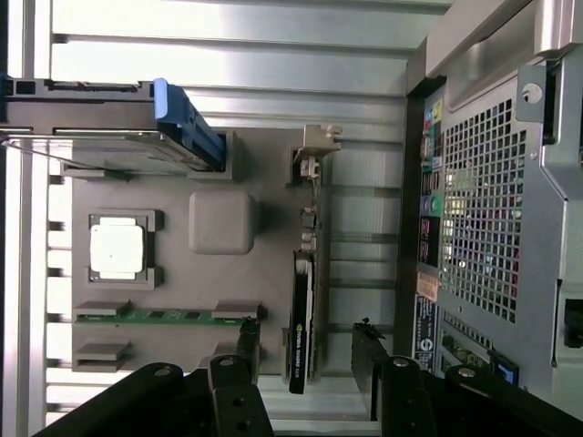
the gpu at pixel (304, 300) ↔ the point at (529, 84) distance	6.5 in
the gpu at pixel (304, 300)/the point at (204, 184) farther from lens	The point at (204, 184)
the tray at pixel (264, 182) depth	11.9 in
distance from camera to the point at (420, 289)	11.2 in
